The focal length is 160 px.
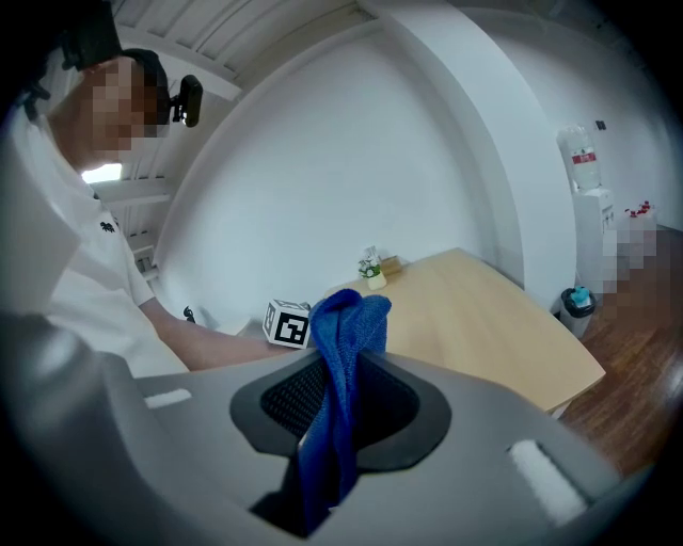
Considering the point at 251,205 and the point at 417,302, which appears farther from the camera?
the point at 251,205

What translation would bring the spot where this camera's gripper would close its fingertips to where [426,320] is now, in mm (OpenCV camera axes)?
(279, 110, 371)

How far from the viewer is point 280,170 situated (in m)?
1.099

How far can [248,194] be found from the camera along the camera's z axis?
1.246 meters

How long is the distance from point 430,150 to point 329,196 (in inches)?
28.99

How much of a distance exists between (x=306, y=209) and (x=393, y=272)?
769mm

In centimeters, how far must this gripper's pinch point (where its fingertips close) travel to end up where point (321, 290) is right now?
125.5

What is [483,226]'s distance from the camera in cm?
83.8

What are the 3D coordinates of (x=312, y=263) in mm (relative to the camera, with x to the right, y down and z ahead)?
(-248, -52, 1286)

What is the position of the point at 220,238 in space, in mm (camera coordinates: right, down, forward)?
(-1356, -356, 1518)

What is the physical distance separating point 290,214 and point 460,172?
123.2 cm

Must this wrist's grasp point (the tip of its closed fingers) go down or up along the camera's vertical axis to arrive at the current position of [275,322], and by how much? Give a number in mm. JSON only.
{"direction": "down", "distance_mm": 32}

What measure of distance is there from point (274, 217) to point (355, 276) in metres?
0.828

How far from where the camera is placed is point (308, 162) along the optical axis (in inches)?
40.39

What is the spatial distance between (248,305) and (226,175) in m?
1.434

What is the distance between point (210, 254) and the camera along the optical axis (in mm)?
1659

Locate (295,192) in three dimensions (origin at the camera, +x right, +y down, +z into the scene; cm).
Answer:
(-36.3, -59.3, 112.8)

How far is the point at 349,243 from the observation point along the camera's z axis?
1.145 metres

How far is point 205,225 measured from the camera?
5.057ft

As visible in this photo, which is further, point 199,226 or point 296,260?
point 199,226

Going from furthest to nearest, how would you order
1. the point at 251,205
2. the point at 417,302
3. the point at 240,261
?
the point at 240,261 > the point at 251,205 > the point at 417,302

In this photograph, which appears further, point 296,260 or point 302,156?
point 296,260

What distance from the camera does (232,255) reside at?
1.542 m

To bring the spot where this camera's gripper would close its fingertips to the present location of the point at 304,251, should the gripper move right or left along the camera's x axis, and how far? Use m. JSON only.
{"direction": "left", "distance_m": 0.299}

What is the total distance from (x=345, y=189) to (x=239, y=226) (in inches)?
42.95

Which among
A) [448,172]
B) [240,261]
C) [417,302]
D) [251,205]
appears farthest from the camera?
[240,261]

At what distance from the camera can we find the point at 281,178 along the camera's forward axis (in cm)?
112.0
